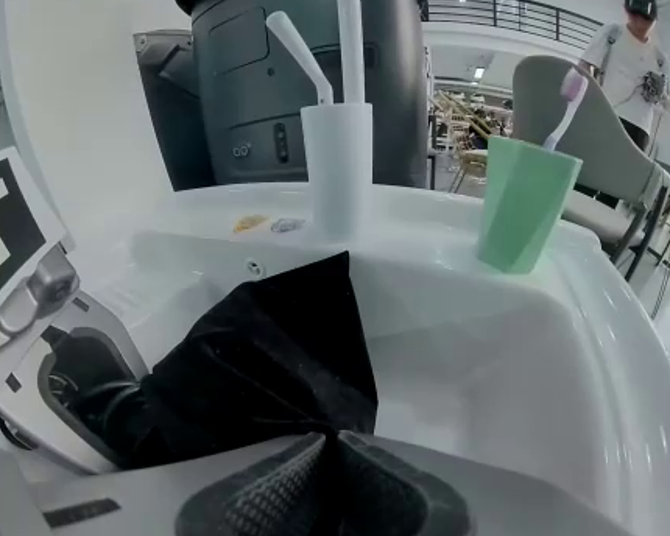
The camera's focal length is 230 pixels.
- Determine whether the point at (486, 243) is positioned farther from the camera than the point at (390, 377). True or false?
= false
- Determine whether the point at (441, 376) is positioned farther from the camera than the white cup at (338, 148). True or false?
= true
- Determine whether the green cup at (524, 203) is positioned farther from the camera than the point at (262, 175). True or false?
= false
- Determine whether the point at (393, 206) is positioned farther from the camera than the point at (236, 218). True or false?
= false
